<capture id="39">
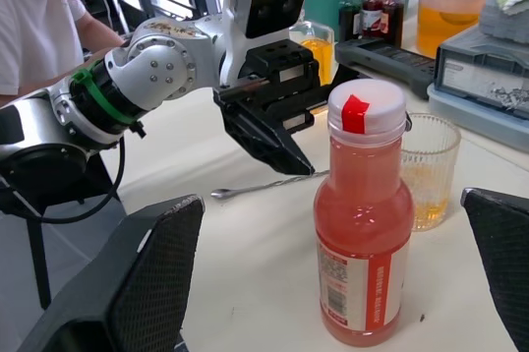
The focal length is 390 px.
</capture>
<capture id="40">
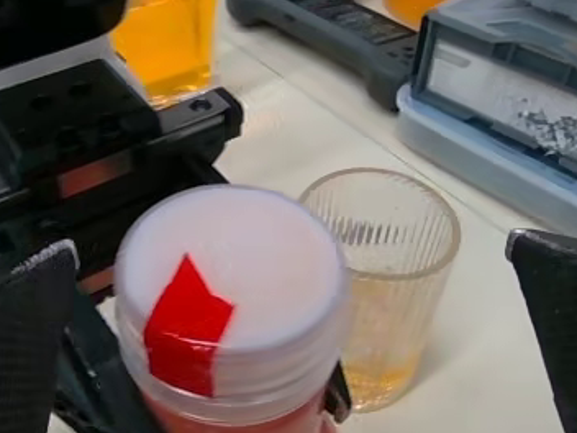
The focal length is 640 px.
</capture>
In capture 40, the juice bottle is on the left.
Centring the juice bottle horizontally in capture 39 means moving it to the left.
